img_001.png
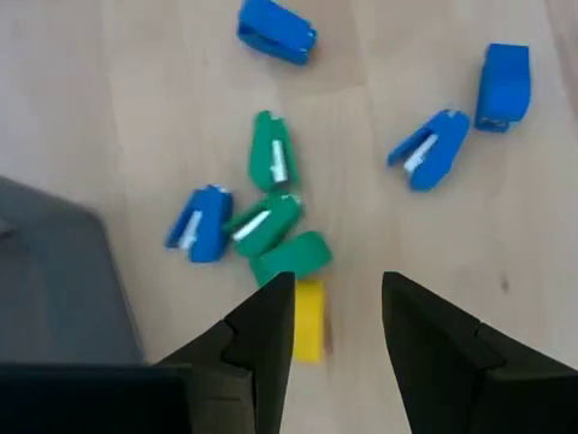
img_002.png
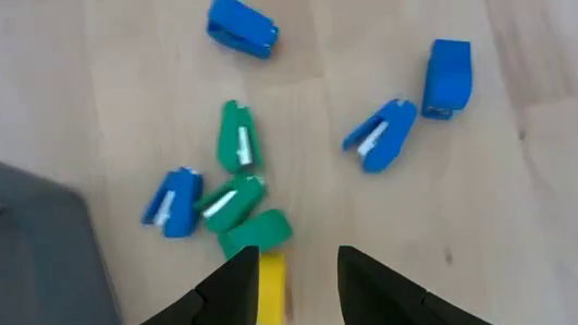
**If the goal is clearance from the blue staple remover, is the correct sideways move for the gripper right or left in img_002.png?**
right

